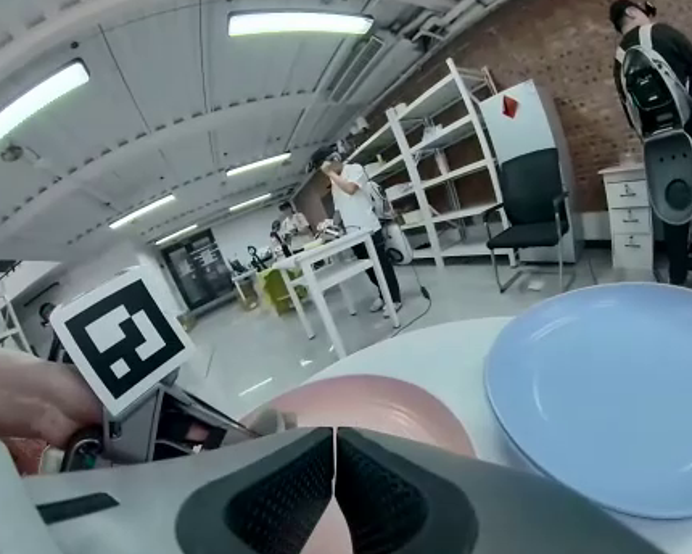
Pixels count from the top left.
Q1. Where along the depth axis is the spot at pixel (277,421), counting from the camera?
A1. Approximately 7.7 inches.

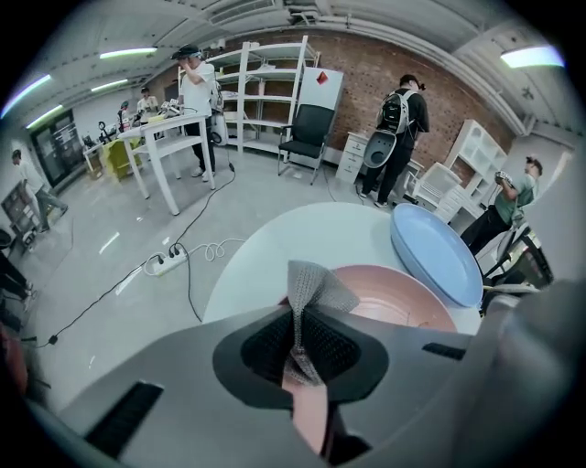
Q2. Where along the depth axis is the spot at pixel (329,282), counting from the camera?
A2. Approximately 3.9 inches.

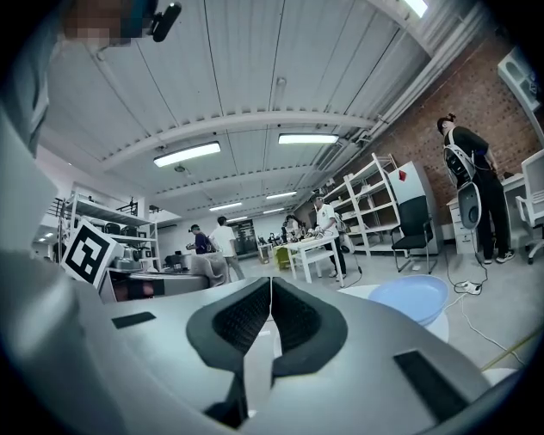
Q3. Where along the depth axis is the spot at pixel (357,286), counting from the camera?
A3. Approximately 19.1 inches.

